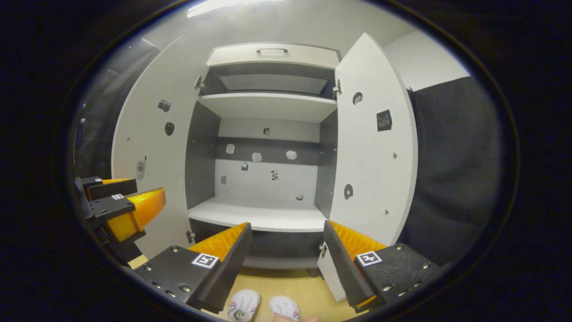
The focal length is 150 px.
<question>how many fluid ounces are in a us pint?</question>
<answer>there are 16 us fluid ounces in a us pint.</answer>
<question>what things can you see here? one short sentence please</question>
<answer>there's an open white cabinet with stickers, a pair of white shoes, dark gripper parts with orange fingers, and a wooden-looking floor.</answer>
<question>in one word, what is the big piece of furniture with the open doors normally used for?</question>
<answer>storage</answer>
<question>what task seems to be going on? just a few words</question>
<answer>opening or using a cabinet</answer>
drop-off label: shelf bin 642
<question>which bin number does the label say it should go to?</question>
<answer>bin 642</answer>
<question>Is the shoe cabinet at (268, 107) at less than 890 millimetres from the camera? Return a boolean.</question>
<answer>True</answer>
